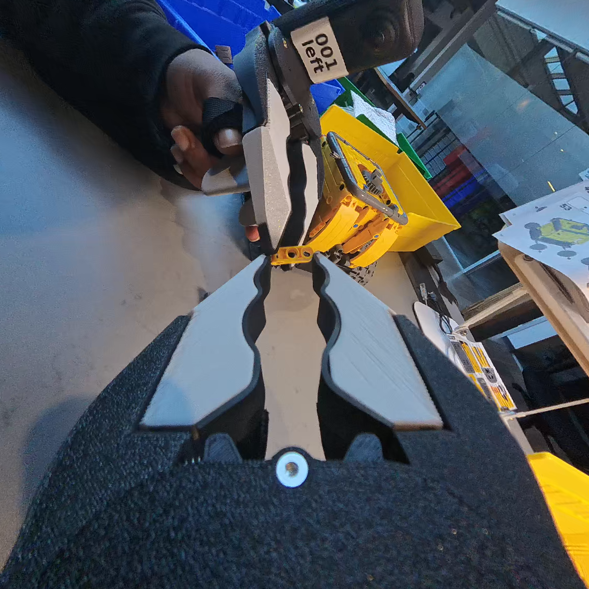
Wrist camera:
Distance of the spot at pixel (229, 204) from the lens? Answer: 30.6 cm
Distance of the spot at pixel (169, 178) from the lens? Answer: 26.6 cm
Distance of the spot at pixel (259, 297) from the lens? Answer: 10.3 cm
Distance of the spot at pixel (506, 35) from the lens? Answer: 421.9 cm
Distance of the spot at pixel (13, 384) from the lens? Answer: 13.5 cm
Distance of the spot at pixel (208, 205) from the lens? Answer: 28.5 cm
